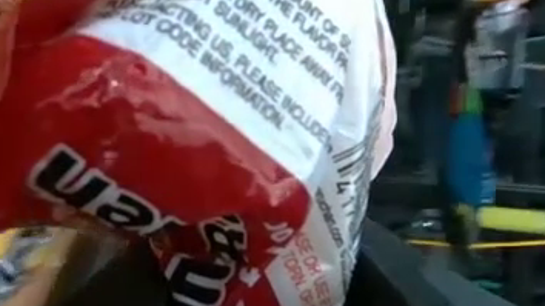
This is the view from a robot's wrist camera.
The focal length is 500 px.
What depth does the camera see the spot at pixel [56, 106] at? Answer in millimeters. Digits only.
61
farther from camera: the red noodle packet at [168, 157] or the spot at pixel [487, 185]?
spot at pixel [487, 185]
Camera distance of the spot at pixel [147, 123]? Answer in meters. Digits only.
0.063
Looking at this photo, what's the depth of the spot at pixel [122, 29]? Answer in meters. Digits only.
0.065
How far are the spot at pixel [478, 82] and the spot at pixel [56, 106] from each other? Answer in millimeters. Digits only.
1822
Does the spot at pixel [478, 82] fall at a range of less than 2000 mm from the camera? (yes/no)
yes
